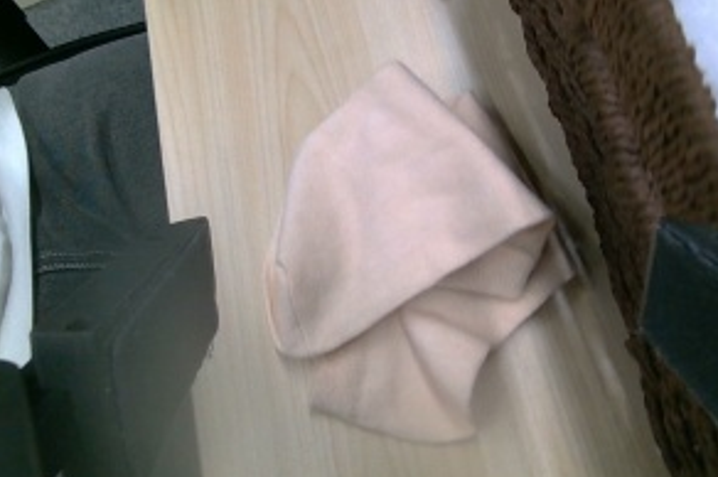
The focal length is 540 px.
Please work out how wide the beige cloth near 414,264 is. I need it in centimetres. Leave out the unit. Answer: 10.3
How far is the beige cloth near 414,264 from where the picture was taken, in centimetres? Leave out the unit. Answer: 18.9
